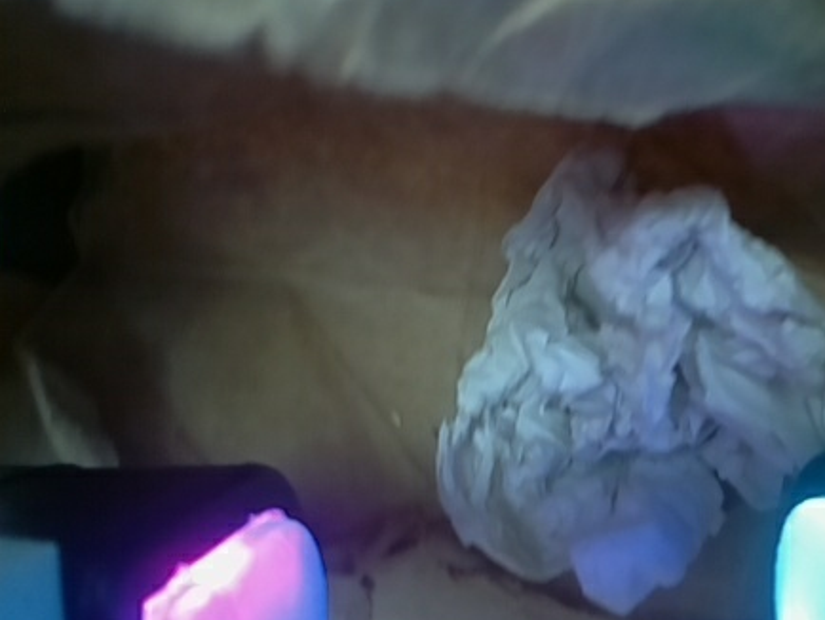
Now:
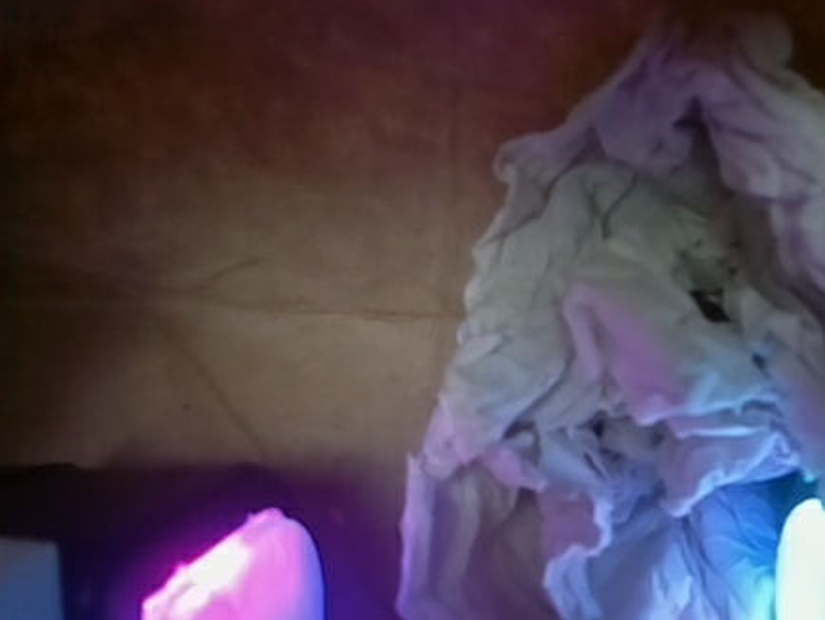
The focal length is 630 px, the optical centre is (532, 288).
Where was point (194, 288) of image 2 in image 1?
[309, 266]
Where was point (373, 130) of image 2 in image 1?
[431, 172]
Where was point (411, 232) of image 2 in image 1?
[452, 238]
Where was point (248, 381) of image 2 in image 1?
[342, 328]
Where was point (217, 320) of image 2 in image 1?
[323, 288]
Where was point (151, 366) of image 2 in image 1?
[280, 315]
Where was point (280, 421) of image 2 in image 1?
[362, 355]
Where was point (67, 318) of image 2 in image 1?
[226, 281]
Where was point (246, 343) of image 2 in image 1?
[341, 304]
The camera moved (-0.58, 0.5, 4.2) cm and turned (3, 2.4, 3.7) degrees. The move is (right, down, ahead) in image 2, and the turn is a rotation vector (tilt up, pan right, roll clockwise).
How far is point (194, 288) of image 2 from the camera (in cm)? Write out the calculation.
Match in image 1: (309, 266)
Lens distortion: small
Corrected for the turn = (309, 266) rotated by (-3, -2.4, -3.7) degrees = (279, 314)
Disparity in x = 279 - 194 = 85 px
Pixels from centre = 279 - 532 = -253 px
Depth = (focal length · move right - pixels from centre · move ahead) / disparity = (630 · (-0.58) - (-253) · 4.2) / 85 = (-365.4 - (-1062.6)) / 85 = 697.2 / 85 = 8.2 cm
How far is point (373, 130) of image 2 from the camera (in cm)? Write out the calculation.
Match in image 1: (431, 172)
Lens distortion: small
Corrected for the turn = (431, 172) rotated by (-3, -2.4, -3.7) degrees = (398, 213)
Disparity in y = 213 - 130 = 83 px
Pixels from centre = 213 - 288 = -75 px
Depth = (focal length · move down - pixels from centre · move ahead) / disparity = (630 · 0.5 - (-75) · 4.2) / 83 = (315 - (-315)) / 83 = 630 / 83 = 7.6 cm
